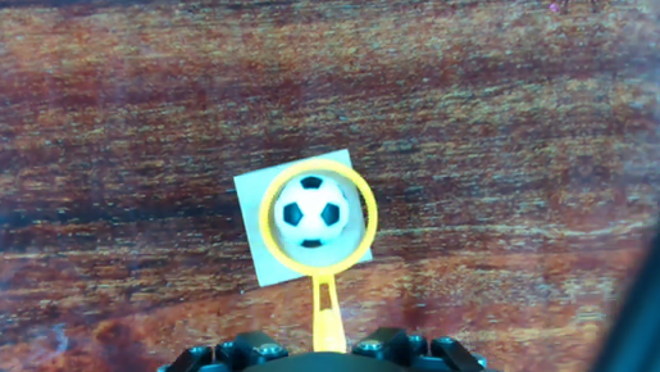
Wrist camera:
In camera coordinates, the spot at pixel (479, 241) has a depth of thirty-six centimetres.
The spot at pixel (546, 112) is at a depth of thirty-five centimetres.
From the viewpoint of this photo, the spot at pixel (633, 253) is thirty-six centimetres away.
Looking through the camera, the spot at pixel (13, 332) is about thirty-five centimetres away.
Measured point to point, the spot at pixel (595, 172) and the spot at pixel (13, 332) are thirty-seven centimetres apart.
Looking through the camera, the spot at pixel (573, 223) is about thirty-six centimetres away.
